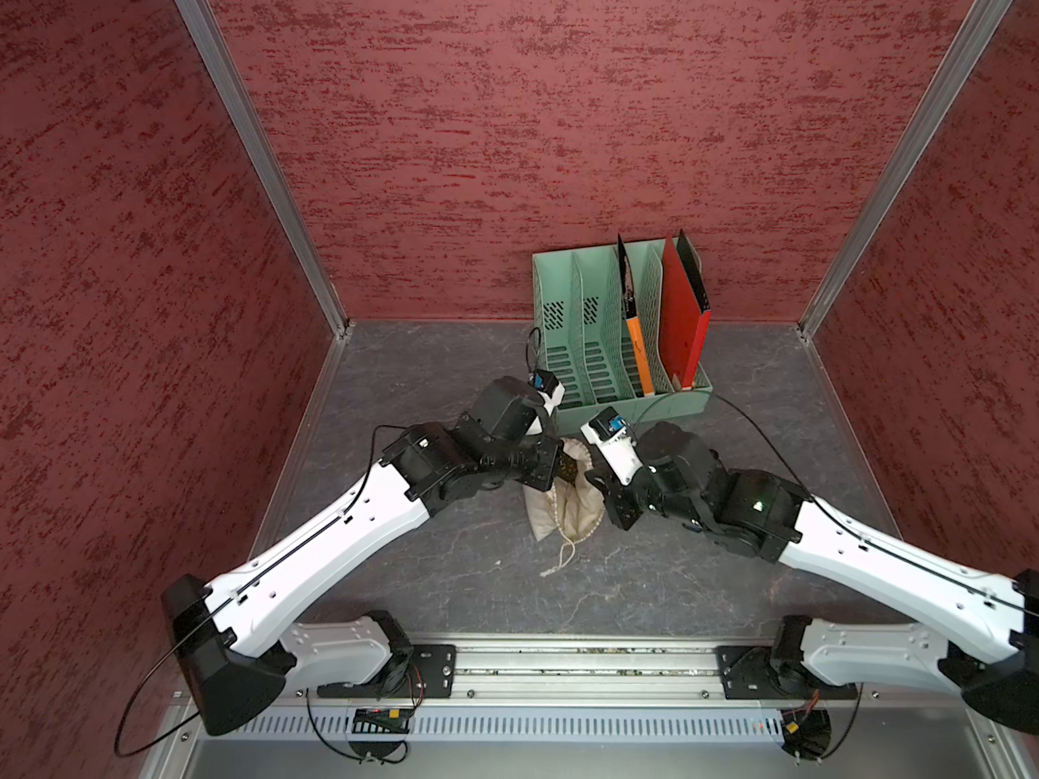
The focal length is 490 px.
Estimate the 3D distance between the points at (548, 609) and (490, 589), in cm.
10.3
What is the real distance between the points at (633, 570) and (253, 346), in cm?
81.0
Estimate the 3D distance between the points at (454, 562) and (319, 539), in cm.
47.4
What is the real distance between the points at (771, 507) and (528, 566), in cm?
50.1
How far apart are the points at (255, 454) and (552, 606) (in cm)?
62.6
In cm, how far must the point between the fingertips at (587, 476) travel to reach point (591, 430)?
12.1
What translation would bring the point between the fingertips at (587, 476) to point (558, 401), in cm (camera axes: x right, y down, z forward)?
-4.2, -11.2, -5.4
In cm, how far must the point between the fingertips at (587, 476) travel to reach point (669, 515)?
16.4
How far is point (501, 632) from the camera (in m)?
0.798
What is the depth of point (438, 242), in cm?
108.6
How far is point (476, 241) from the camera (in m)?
1.083
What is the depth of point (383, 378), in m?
1.126
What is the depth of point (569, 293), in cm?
106.4
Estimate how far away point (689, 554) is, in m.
0.876
